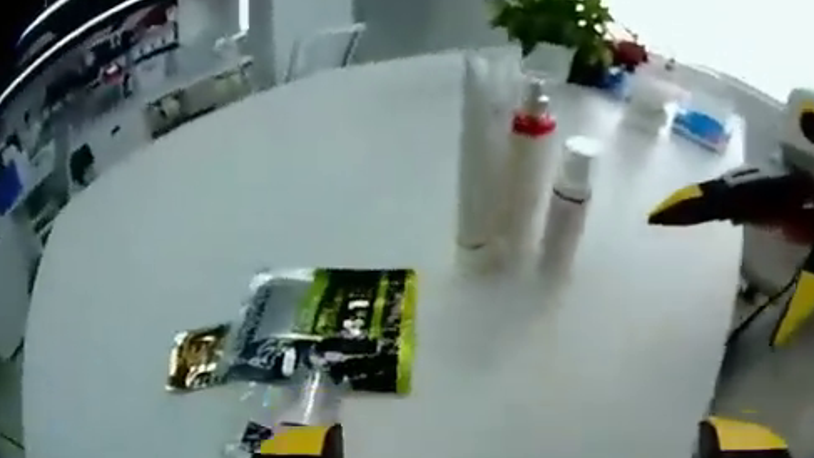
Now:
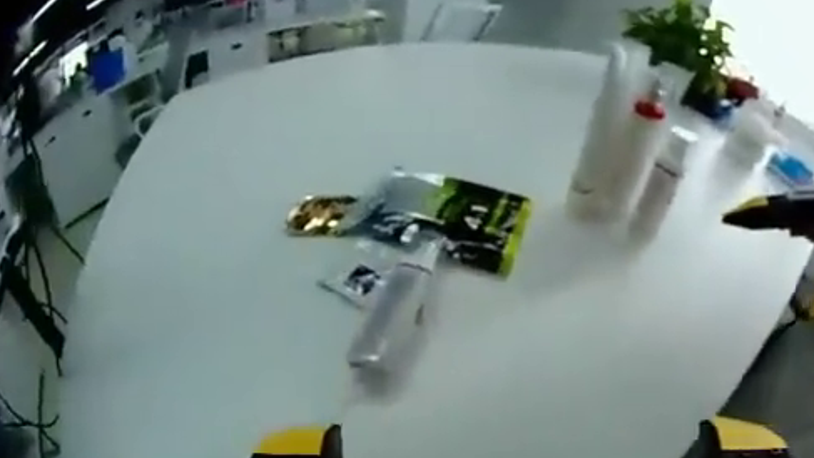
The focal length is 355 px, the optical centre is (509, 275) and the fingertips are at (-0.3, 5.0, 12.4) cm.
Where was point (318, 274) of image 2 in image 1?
[216, 437]
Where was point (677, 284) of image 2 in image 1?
[609, 322]
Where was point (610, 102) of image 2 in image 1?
[482, 135]
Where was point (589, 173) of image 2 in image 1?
[474, 227]
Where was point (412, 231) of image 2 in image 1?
[291, 359]
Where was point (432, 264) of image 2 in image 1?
[316, 411]
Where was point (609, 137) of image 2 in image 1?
[490, 176]
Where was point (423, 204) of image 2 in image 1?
[296, 318]
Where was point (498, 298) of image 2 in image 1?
[406, 416]
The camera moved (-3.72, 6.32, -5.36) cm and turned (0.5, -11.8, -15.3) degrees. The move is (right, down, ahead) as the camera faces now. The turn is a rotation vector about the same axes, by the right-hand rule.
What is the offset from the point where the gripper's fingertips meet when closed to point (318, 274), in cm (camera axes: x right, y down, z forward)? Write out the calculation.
Same point in image 1: (216, 437)
Lens distortion: too large to triangulate
Depth by eye: about 25.3 cm
Right of the camera: about -15.3 cm
Down from the camera: about 0.0 cm
Offset = (right, down, depth) - fingertips = (-15.3, 0.0, 25.3) - (-0.3, 5.0, 12.4) = (-15.0, -5.0, 12.9) cm
Would closing now pinch that exact spot? no
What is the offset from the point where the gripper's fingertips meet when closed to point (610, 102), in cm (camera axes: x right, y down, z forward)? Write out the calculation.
Same point in image 1: (482, 135)
Lens distortion: too large to triangulate
Depth by eye: about 27.3 cm
Right of the camera: about 8.8 cm
Down from the camera: about -15.0 cm
Offset = (right, down, depth) - fingertips = (8.8, -15.0, 27.3) - (-0.3, 5.0, 12.4) = (9.1, -20.0, 14.9) cm
Would closing now pinch that exact spot? no
